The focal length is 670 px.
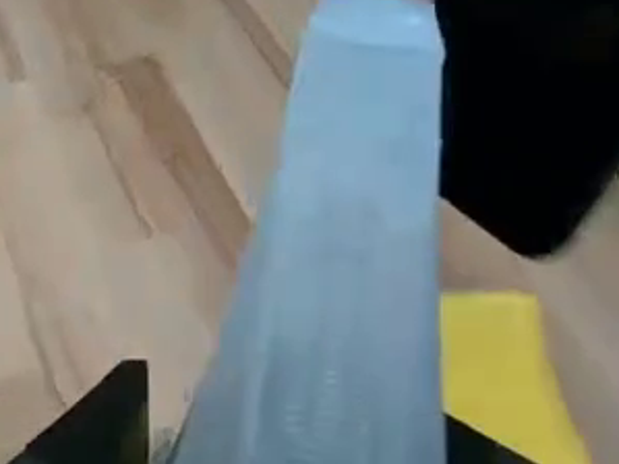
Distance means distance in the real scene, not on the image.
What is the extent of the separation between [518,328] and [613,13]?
0.223 m

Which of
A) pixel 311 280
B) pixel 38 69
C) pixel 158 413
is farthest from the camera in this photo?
pixel 38 69

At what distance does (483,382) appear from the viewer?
0.330 metres

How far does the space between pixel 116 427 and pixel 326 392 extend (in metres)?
0.024

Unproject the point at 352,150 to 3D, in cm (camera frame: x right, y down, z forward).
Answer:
(0.6, -1.2, 10.2)

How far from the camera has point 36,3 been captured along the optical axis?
50.5 centimetres

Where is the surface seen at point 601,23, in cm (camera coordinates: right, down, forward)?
(5.9, -4.3, 15.5)

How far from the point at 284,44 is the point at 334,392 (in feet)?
1.510

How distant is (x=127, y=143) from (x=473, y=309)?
0.747 ft

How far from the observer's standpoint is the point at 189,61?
0.482 metres

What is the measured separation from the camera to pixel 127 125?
431 millimetres

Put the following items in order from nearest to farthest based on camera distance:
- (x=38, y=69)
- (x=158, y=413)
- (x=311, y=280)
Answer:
(x=311, y=280)
(x=158, y=413)
(x=38, y=69)

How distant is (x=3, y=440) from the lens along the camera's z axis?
0.937 feet

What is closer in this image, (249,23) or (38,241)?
(38,241)

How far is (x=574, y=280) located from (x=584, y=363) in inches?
2.06

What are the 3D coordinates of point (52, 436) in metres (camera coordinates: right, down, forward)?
(-0.029, 0.023, 0.070)

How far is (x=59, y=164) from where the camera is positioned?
1.317 feet

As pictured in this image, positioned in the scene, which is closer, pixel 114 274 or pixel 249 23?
pixel 114 274

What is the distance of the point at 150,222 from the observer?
382 millimetres

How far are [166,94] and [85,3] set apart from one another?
12.7 cm

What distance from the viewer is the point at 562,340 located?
36.8cm

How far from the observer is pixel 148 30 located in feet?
1.637
